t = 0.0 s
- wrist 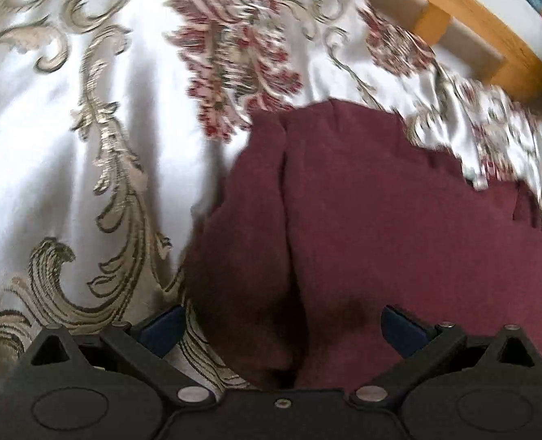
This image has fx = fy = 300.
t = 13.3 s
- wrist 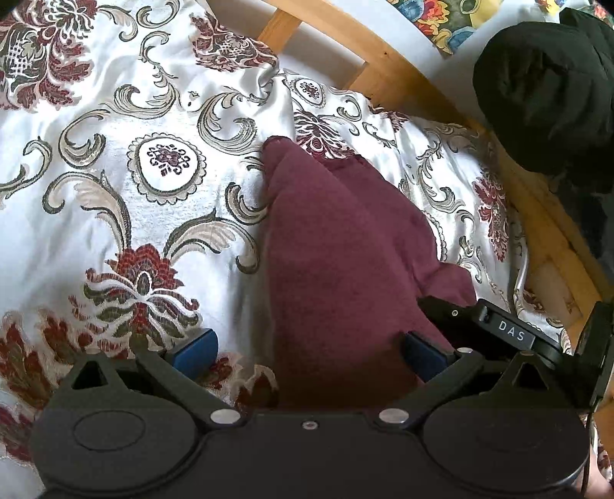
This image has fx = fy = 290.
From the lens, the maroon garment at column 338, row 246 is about 16.9cm away.
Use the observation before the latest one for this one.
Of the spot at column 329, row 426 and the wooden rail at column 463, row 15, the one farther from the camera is the wooden rail at column 463, row 15.
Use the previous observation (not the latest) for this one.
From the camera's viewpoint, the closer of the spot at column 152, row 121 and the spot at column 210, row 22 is the spot at column 152, row 121.
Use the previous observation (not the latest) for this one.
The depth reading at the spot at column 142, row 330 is 9.8cm.
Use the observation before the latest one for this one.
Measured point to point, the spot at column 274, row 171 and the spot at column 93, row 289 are 12.6cm apart.
